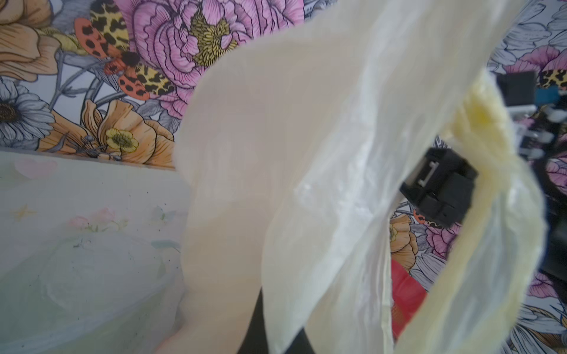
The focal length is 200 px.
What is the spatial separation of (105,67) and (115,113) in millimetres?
86

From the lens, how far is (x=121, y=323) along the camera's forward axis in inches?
11.14

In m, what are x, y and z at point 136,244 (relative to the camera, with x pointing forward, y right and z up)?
(0.359, -0.253, -0.124)

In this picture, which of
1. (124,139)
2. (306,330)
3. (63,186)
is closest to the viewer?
(306,330)

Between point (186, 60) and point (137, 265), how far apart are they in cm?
35.9

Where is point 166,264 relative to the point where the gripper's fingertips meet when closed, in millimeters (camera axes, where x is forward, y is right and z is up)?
(266, -198, -109)

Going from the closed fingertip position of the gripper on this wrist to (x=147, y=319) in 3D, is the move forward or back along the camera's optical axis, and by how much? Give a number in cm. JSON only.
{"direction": "forward", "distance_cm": 20.5}

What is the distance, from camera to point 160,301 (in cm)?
32.0

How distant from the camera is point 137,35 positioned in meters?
0.339

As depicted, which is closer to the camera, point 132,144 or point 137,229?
point 137,229

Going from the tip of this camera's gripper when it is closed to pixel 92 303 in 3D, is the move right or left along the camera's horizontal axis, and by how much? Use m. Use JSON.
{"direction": "left", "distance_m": 0.260}

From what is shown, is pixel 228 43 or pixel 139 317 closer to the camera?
pixel 139 317

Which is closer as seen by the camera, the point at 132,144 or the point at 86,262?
the point at 86,262

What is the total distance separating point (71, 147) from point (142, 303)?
0.348 meters

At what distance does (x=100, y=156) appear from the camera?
45.5cm

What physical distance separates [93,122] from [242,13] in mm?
358

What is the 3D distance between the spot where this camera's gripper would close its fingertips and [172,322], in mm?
320

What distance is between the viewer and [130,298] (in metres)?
0.306

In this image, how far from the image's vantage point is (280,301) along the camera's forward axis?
73mm

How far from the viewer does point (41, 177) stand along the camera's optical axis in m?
0.357

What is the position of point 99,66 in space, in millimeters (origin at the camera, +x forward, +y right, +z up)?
(349, -311, 171)

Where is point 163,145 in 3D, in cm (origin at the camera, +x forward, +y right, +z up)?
(48.9, -27.7, 5.7)

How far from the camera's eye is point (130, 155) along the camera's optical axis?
0.478m

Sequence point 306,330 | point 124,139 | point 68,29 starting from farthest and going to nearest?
point 124,139, point 68,29, point 306,330

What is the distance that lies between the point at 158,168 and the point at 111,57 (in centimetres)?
24.5

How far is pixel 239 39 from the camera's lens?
1.297ft
